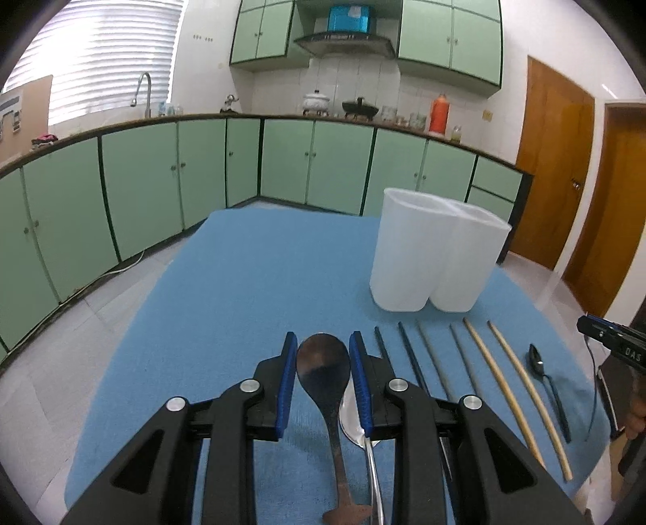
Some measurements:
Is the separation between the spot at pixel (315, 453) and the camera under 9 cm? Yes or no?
No
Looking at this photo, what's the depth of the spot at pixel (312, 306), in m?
0.265 m
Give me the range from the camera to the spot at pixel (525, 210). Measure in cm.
169.1 cm
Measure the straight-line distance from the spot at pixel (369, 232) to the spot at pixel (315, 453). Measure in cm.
38.5 cm
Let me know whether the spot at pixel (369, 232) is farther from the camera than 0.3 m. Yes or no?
Yes
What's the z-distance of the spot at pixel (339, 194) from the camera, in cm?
183.8 cm
